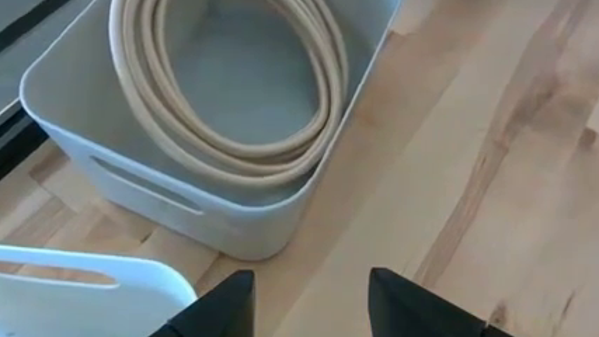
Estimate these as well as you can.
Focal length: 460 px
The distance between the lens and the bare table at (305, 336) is 230 millimeters.
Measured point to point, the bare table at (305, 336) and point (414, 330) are 165 millimeters apart.
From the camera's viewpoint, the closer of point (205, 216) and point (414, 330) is point (414, 330).
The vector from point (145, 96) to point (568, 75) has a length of 290 millimeters.
